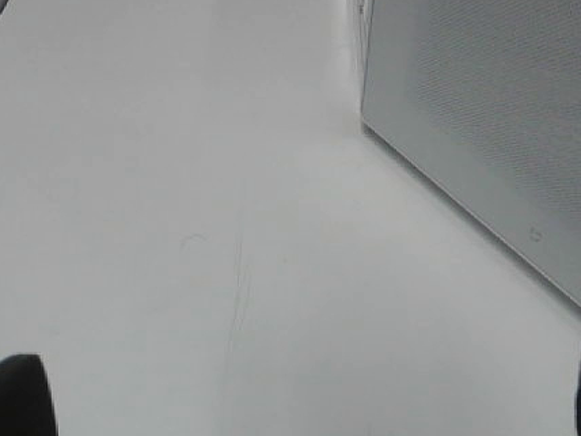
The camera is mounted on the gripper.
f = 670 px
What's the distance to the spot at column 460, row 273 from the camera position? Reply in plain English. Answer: 44.5 cm or so.
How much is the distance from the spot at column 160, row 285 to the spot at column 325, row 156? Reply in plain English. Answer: Best guess: 16.6 cm.
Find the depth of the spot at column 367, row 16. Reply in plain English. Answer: Its depth is about 53.1 cm.
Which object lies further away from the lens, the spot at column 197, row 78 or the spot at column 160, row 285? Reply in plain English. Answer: The spot at column 197, row 78 is deeper.
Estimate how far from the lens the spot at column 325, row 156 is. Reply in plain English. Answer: It's 52.2 cm away.
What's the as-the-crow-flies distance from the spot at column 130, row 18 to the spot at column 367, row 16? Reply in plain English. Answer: ~24.6 cm
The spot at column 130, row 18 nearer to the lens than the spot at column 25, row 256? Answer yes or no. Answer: no
